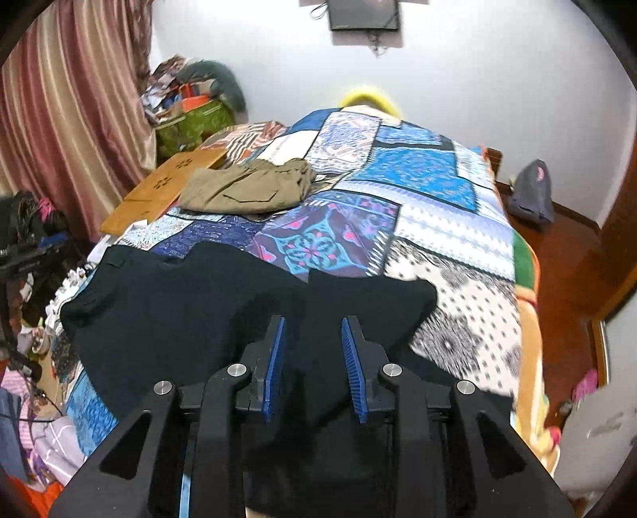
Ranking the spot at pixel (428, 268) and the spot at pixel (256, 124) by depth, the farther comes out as the spot at pixel (256, 124).
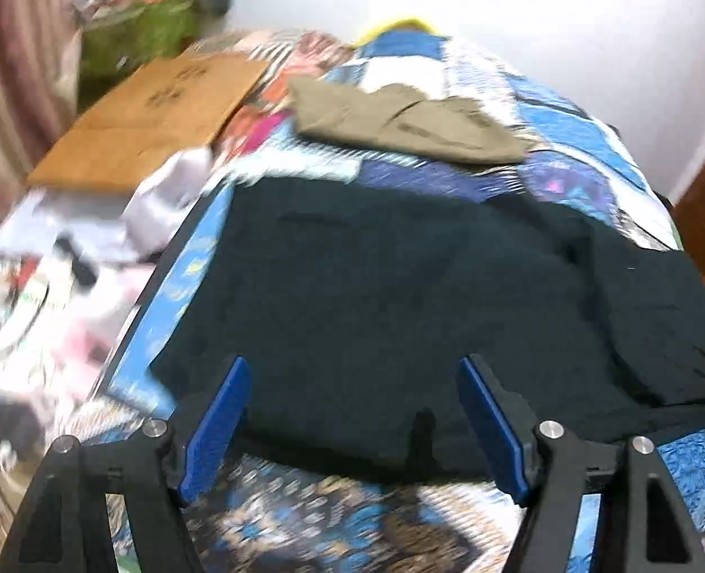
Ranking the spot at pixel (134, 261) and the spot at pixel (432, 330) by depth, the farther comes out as the spot at pixel (134, 261).
